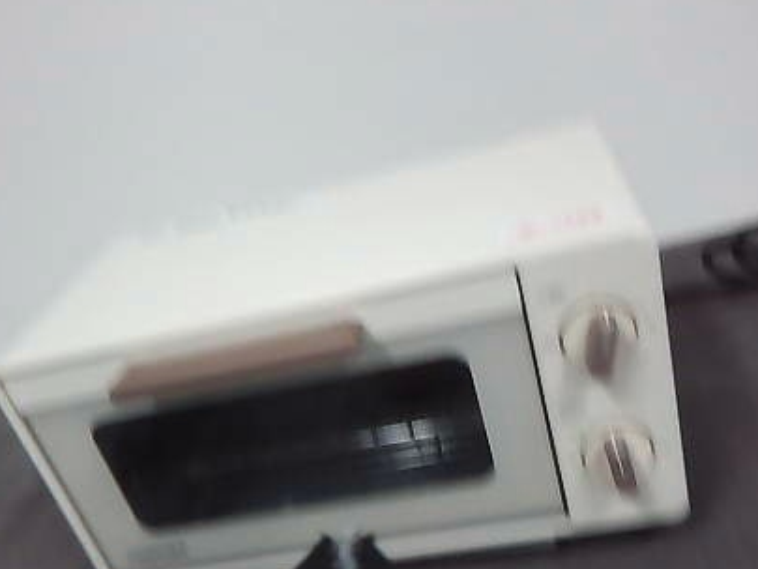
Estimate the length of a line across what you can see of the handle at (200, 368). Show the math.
Physical size ≈ 13.5 cm
Edge pixels: (113, 386), (363, 336)
Apparent size = √((363 − 113)² + (386 − 336)²) = 255 px
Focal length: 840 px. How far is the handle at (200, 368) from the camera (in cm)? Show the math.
Depth = focal length × physical size / apparent size = 840 × 13.5 / 255 = 44.5 cm
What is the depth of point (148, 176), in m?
0.82
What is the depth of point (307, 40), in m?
0.75
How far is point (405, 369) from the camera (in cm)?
44.5
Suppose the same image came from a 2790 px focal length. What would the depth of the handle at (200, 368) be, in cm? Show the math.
Depth = focal length × physical size / apparent size = 2790 × 13.5 / 255 = 147.7 cm
